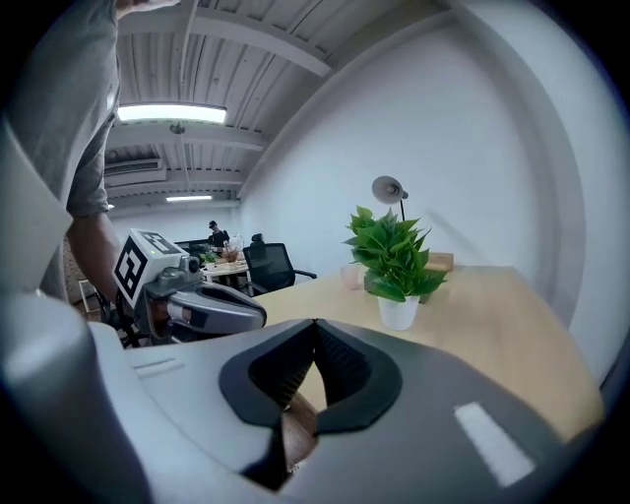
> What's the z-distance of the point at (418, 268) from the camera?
Around 0.275 meters.
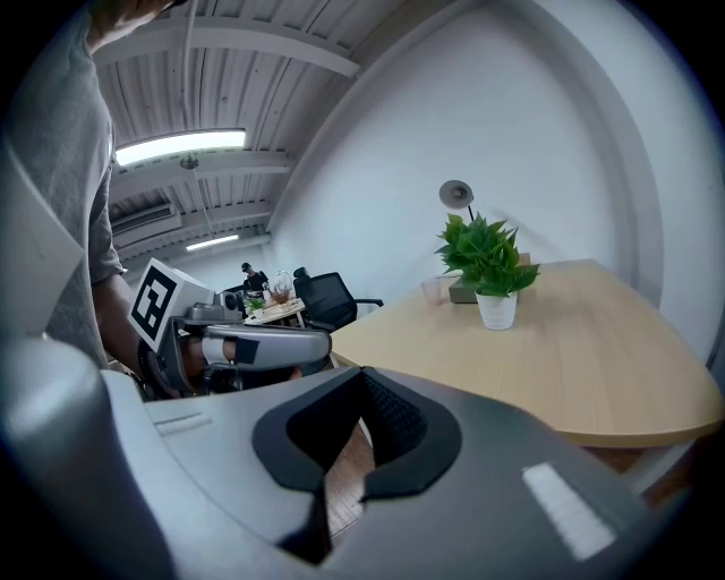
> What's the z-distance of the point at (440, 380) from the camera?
Around 0.281 meters.
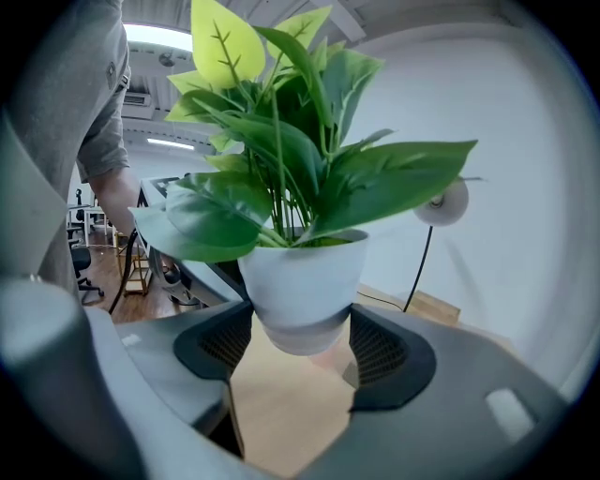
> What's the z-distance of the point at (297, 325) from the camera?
Around 0.073 meters.
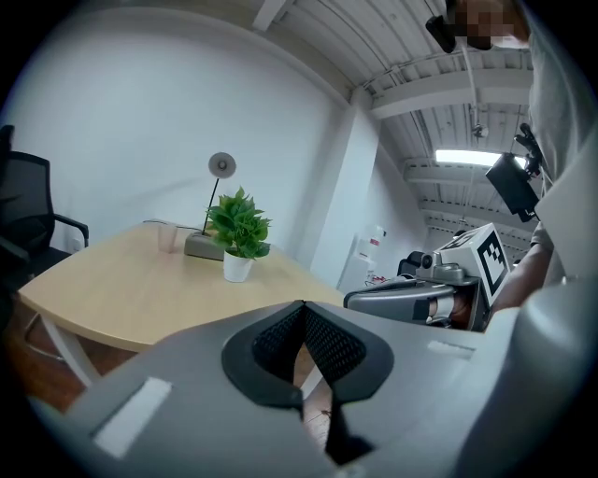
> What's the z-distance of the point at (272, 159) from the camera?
Around 1.093 meters.
